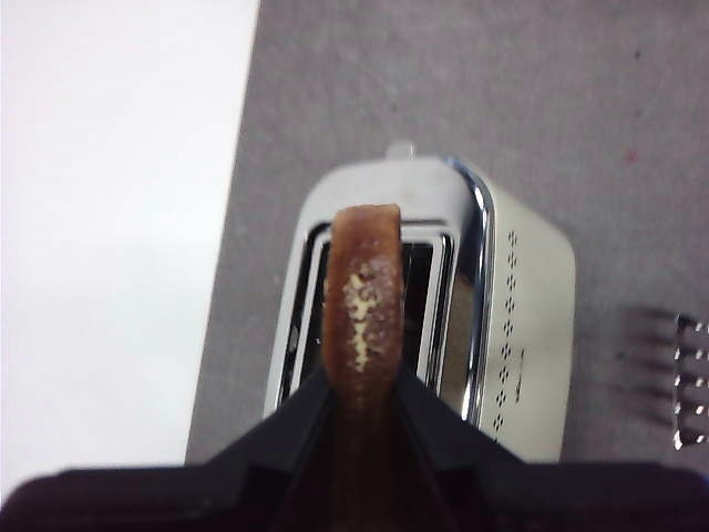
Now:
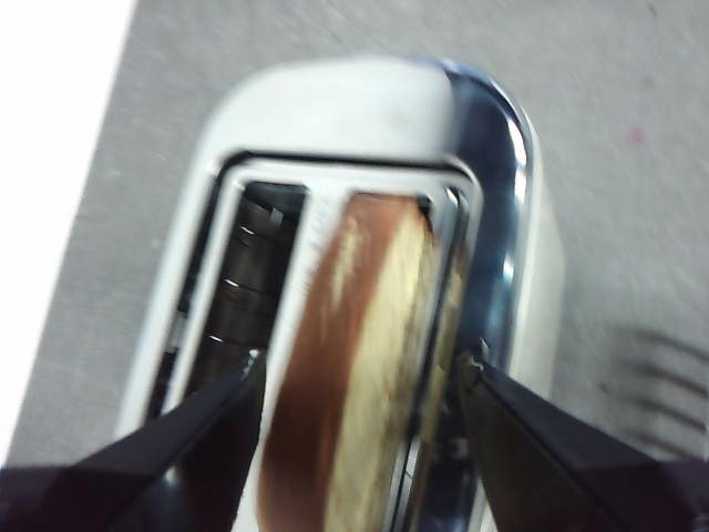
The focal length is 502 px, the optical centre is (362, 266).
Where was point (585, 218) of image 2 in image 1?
[595, 227]
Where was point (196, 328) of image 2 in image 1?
[306, 335]
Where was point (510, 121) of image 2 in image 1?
[476, 191]
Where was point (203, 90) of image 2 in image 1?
[300, 160]
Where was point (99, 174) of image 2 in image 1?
[232, 233]
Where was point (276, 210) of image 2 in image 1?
hidden
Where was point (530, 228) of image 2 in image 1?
[495, 253]
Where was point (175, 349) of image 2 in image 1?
[295, 350]
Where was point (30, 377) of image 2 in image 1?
[199, 389]
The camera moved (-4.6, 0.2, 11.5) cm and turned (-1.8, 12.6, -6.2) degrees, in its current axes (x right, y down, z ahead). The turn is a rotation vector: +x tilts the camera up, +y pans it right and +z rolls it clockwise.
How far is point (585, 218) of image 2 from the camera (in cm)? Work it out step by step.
Same point in image 1: (595, 227)
Lens distortion: small
With the camera's turn undone = (595, 227) rotated by (1.8, -12.6, 6.2) degrees = (475, 232)
Parallax in x = 475 − 585 = -110 px
Pixels from centre = 475 − 362 = 113 px
Depth = (focal length × move right − pixels from centre × move ahead) / parallax = (502 × (-4.6) − 113 × 11.5) / (-110) = (-2309.2 − 1299.5) / (-110) = -3608.7 / (-110) = 32.8 cm
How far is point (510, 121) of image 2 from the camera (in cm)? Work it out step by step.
Same point in image 1: (476, 191)
Lens distortion: small
With the camera's turn undone = (476, 191) rotated by (1.8, -12.6, 6.2) degrees = (372, 184)
Parallax in x = 372 − 510 = -138 px
Pixels from centre = 372 − 362 = 10 px
Depth = (focal length × move right − pixels from centre × move ahead) / parallax = (502 × (-4.6) − 10 × 11.5) / (-138) = (-2309.2 − 115) / (-138) = -2424.2 / (-138) = 17.6 cm
